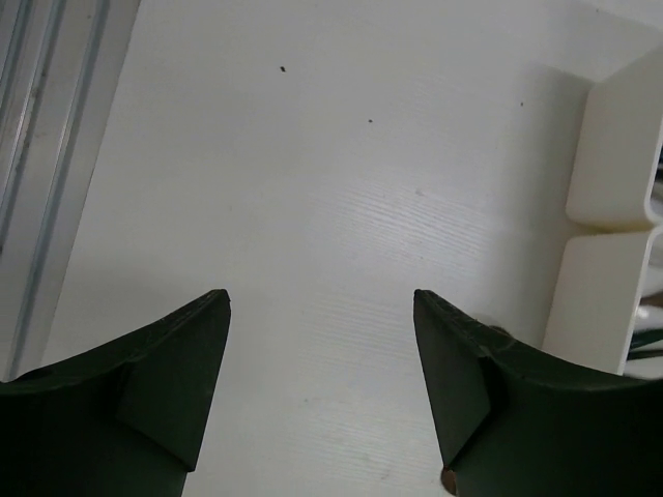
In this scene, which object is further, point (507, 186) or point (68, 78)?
point (507, 186)

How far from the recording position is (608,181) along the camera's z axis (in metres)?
0.31

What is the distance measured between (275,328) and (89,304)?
139 mm

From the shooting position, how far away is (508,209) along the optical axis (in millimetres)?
355

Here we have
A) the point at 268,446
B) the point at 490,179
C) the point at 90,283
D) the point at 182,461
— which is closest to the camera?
the point at 182,461

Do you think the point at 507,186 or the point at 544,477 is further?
the point at 507,186

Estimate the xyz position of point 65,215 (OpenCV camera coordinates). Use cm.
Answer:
(-20.3, -2.9, 30.4)

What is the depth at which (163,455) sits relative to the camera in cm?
9.3

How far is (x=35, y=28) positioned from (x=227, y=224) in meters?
0.20

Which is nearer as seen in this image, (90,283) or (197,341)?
(197,341)

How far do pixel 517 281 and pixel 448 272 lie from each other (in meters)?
0.07

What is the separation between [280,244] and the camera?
322 mm

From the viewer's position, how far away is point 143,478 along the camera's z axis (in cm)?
8.5

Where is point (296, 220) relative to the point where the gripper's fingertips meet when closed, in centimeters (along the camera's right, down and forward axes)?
(-2.4, -4.4, 17.4)

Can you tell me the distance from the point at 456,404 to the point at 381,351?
24.4 cm

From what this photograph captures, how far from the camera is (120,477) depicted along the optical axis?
7.7 cm

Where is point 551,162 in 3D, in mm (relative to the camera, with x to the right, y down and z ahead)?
(195, -83, 361)

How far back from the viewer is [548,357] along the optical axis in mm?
84

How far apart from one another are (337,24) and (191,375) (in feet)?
1.02

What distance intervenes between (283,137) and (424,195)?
0.412ft

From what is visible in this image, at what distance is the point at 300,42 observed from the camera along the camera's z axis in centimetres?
32.1

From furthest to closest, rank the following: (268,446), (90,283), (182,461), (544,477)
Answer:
(268,446) → (90,283) → (182,461) → (544,477)

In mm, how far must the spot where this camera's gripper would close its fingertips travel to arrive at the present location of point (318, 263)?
179

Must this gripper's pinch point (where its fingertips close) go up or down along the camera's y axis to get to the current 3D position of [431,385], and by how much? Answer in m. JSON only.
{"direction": "down", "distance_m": 0.024}

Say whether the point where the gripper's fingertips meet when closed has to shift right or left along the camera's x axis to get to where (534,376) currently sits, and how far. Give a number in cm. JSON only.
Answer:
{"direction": "right", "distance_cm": 4.0}

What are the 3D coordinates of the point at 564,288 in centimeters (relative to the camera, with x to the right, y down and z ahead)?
(19.7, 2.9, 34.5)

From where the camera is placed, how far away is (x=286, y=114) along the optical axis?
32.1 centimetres
